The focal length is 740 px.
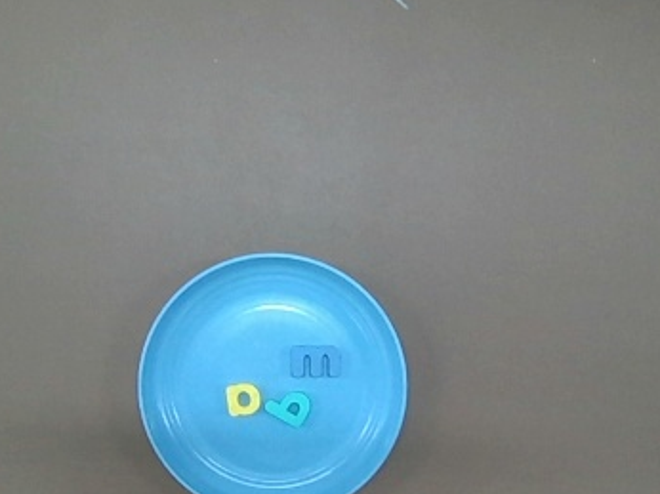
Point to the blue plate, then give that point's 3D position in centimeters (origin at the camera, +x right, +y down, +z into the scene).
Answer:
(218,325), at (-8.4, 5.9, 55.2)

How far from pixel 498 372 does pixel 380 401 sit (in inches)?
3.80

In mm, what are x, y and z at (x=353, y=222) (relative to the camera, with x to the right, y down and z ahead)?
(17, -18, 568)

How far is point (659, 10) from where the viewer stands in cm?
58.9

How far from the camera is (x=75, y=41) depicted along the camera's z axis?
1.834 feet

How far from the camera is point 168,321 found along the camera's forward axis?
53.8cm

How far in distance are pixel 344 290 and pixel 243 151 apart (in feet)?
0.426

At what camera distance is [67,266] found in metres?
0.552

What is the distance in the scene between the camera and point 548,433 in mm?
572

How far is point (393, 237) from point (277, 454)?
7.39 inches

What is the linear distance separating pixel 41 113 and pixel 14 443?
0.827 ft

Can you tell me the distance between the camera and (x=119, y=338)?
21.76 inches

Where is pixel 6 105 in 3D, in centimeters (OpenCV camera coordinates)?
(-24.3, -10.6, 55.4)

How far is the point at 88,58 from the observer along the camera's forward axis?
22.01 inches

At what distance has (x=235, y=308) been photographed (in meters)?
0.553
